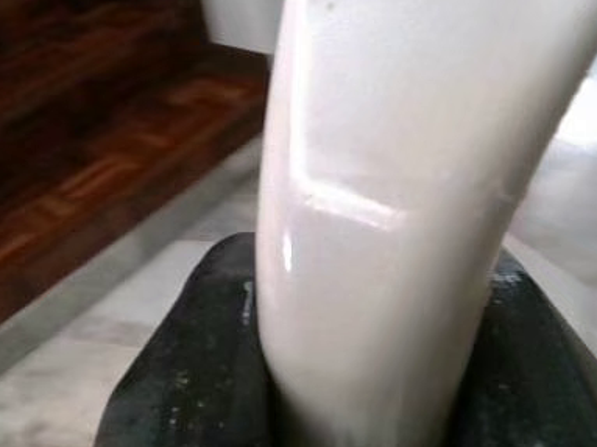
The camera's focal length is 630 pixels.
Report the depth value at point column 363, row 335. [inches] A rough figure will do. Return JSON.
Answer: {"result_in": 2}
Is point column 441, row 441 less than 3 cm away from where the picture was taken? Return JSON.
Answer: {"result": false}
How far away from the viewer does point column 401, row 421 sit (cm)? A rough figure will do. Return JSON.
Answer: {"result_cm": 6}
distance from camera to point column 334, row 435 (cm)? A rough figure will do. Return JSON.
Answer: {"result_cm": 6}
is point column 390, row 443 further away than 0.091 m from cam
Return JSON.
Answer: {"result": false}
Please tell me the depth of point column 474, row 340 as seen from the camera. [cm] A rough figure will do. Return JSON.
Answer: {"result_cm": 6}
